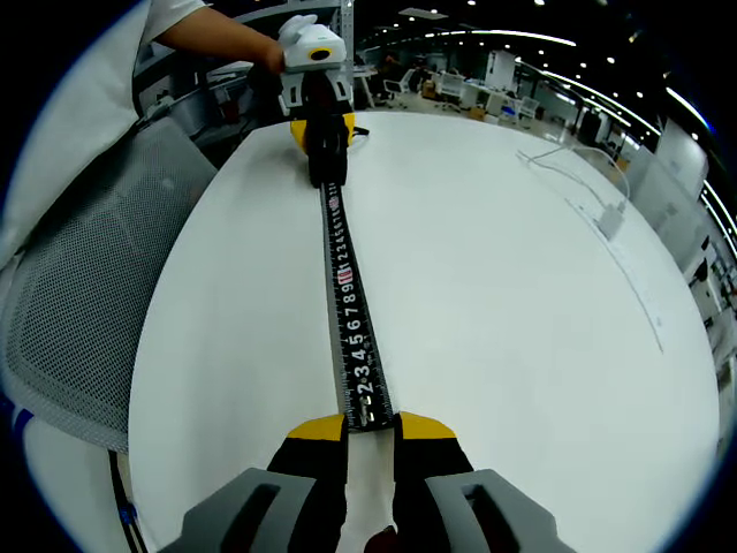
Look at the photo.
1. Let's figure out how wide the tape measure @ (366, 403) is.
Maybe 24 mm.
